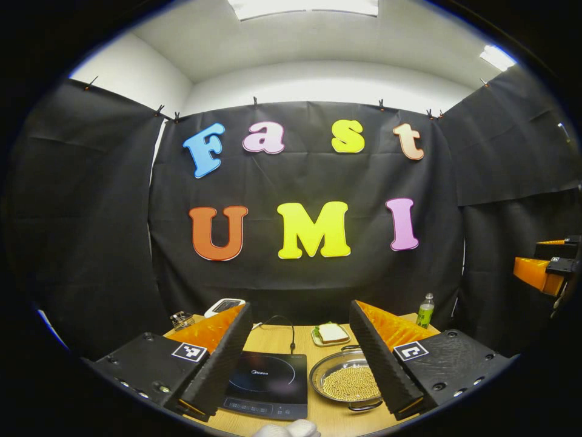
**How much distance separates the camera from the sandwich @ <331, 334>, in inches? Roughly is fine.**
23 in

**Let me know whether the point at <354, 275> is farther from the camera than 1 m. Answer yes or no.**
No

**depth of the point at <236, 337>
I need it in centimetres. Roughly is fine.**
10 cm

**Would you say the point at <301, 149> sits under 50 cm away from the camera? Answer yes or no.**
No

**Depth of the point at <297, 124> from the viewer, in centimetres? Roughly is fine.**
97 cm

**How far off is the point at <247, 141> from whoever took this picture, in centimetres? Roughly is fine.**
96 cm

